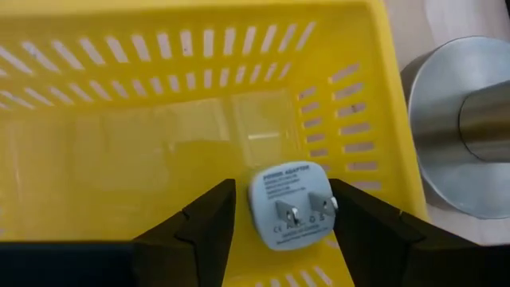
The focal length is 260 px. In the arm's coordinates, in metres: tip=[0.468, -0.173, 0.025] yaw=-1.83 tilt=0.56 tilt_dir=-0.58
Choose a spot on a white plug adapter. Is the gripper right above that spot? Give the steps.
White plug adapter: at (288, 202)
Where the gripper would land: (281, 188)
Gap right in the image ≈ -0.007 m, after correcting for the viewing angle (in raw pixels, the point is right of the landing spot)
Gap up in the image ≈ -0.004 m
Image right, in the arm's axes = (cos(yaw), sin(yaw)) = (cos(-1.83), sin(-1.83)) = (-0.256, -0.967)
Image up, in the arm's axes = (-sin(yaw), cos(yaw)) = (0.967, -0.256)
Move = gap right × image right + gap up × image up = -0.007 × (-0.256, -0.967) + (-0.004) × (0.967, -0.256) = (-0.002, 0.008) m
New position = tip + move = (0.468, -0.173) + (-0.002, 0.008) = (0.466, -0.165) m
Length of the move = √((-0.002)² + 0.008²) = 0.008 m
Lined up (within 0.02 m)? 0.008 < 0.02, so yes
